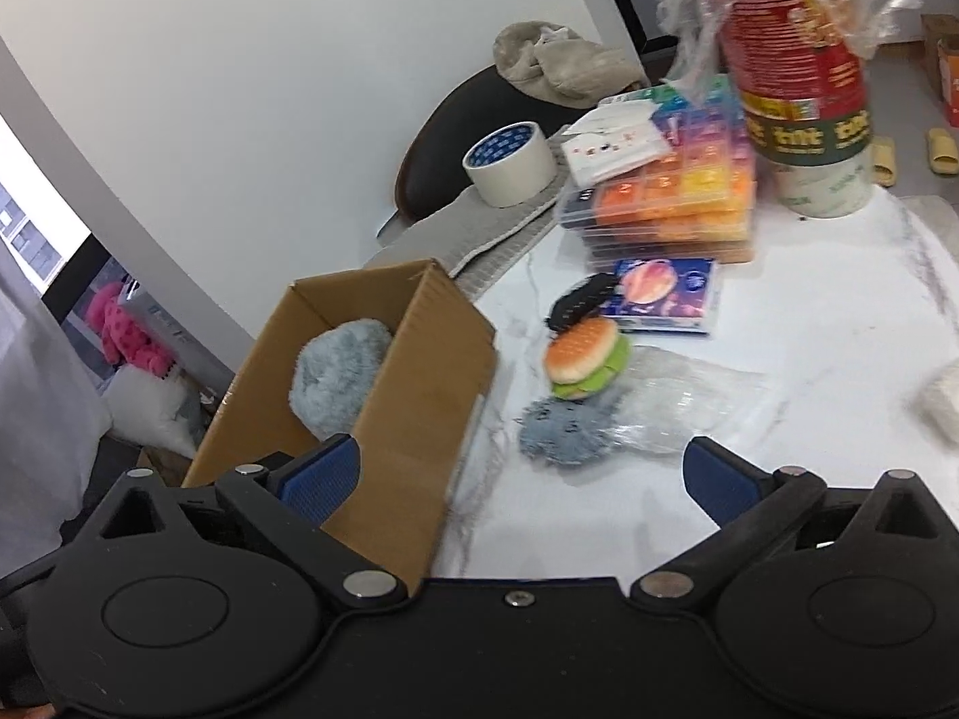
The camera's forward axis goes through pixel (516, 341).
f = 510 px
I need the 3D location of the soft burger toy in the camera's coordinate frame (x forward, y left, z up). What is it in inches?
(11.3, -1.4, -1.0)
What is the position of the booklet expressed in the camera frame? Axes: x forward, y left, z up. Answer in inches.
(12.2, -3.6, 0.6)
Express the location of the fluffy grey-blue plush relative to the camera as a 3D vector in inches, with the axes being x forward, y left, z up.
(12.5, 4.8, -1.6)
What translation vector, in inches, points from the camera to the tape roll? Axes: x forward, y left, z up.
(18.2, 0.4, 5.8)
